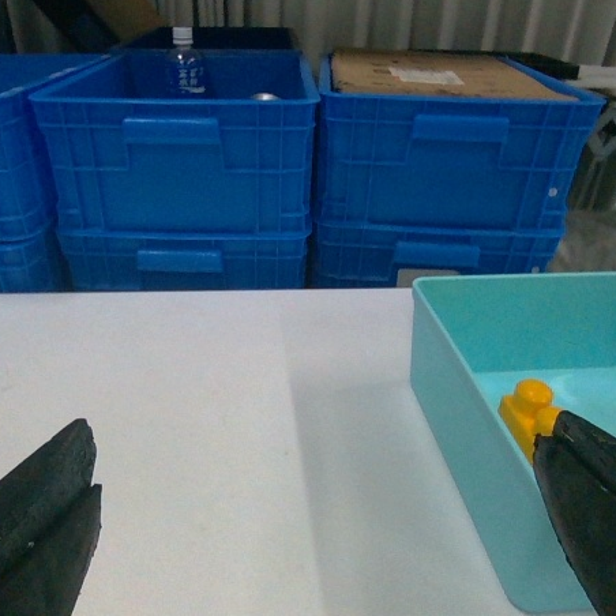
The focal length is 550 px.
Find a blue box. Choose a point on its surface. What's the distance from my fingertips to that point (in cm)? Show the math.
Where the fingertips would meet: at (328, 432), depth ~ 10.0 cm
Blue box: at (146, 162), depth ~ 61.7 cm
Forward = object depth - fingertip depth = 61.7 - 10.0 = 51.7 cm
Right of the fingertips ~ -15.9 cm
Down from the fingertips ~ -18.5 cm
Total distance = sqrt(forward**2 + right**2 + down**2) = sqrt(51.7**2 + (-15.9)**2 + (-18.5)**2) = 57.2 cm
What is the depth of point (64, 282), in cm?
71.0
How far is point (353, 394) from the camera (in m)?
0.494
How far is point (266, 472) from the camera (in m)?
0.414
